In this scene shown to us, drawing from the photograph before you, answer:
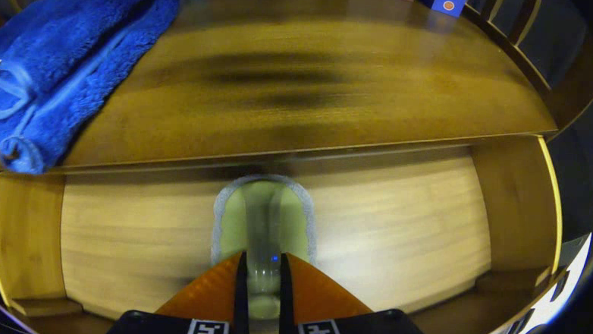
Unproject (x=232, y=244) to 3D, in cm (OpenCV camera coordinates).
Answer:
(-3.3, 4.8, 12.3)

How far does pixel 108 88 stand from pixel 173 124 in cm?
5.8

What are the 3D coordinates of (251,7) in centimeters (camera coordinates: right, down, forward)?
(-3.2, -14.7, 15.9)

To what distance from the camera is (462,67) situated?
0.14 metres

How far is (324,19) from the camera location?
0.504 ft

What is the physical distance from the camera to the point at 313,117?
117 millimetres

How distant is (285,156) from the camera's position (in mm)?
112

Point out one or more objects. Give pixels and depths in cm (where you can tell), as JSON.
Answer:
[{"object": "countertop", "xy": [307, 95], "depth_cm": 12.2}, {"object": "open drawer", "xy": [133, 239]}, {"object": "green brush", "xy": [262, 220]}, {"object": "blue towel", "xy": [68, 57]}]

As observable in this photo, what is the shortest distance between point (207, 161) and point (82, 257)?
0.14 m

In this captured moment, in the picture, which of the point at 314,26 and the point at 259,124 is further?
the point at 314,26

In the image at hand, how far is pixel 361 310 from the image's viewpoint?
0.08 m

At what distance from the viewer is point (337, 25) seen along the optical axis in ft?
0.49

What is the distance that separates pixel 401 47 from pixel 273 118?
0.376ft

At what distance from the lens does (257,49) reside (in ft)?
0.45

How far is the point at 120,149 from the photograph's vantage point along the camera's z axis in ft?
0.34

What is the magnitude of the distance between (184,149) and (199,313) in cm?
8.2

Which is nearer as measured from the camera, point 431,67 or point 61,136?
point 61,136

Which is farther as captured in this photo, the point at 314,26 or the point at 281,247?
the point at 314,26
